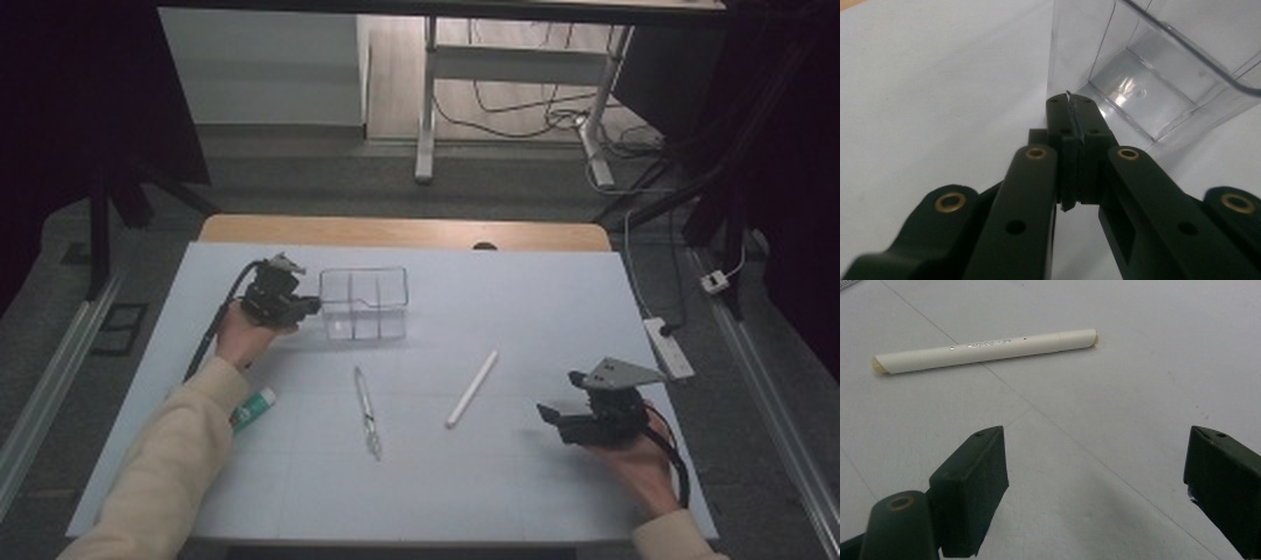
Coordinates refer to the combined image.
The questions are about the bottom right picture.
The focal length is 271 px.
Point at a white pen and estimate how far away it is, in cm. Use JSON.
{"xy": [986, 350], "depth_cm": 17.8}
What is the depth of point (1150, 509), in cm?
13.6
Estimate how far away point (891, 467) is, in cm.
14.0
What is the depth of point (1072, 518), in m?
0.131
